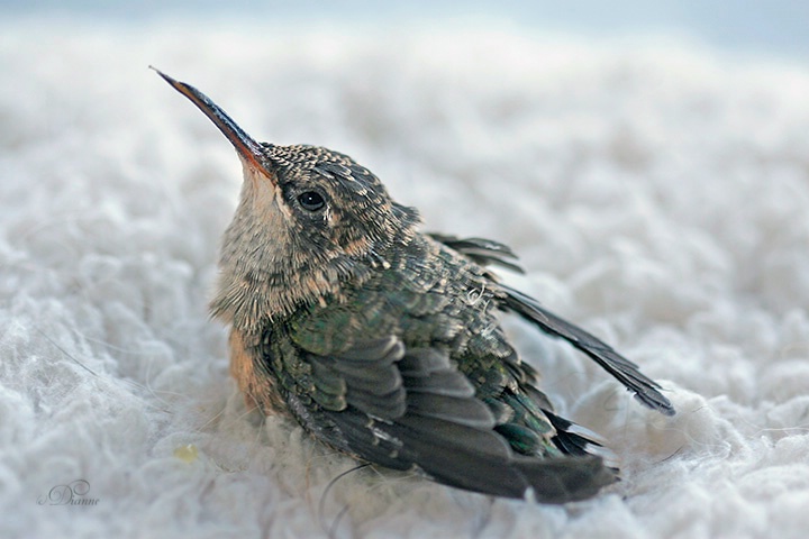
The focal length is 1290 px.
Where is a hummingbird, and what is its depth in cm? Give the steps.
Pixel: (393, 330)
Edges: (155, 70), (596, 492)
Size in pixels = √((596 - 155)² + (492 - 70)²) = 610 px
Actual size ≈ 6.6 cm
Distance = focal length × actual size / size in pixels = 1290 × 6.6 / 610 = 14.0 cm
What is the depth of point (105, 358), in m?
0.151
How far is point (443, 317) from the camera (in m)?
0.138
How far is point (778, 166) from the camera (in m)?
0.194
